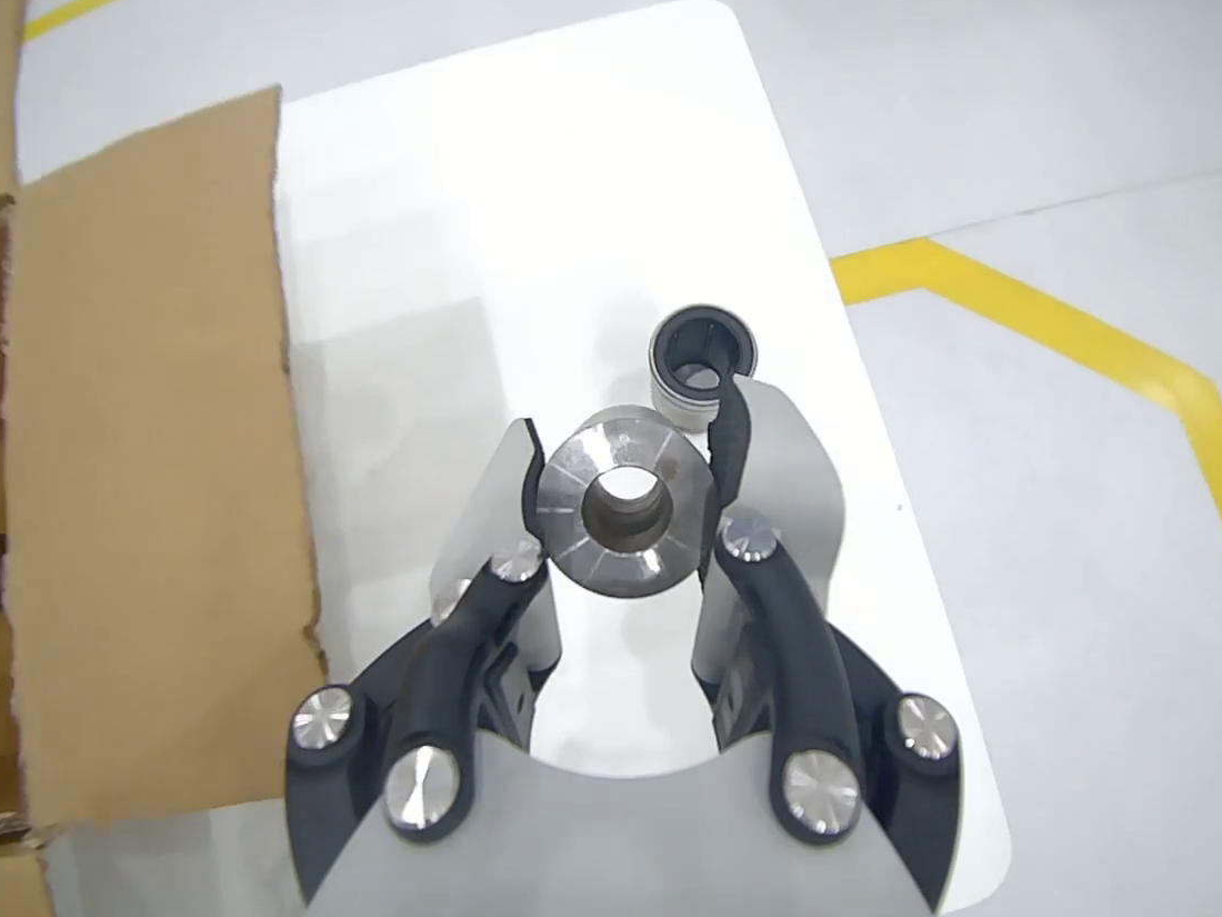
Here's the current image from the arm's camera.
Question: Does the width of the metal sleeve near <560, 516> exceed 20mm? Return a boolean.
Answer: true

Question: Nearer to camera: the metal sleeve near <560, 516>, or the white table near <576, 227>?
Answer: the metal sleeve

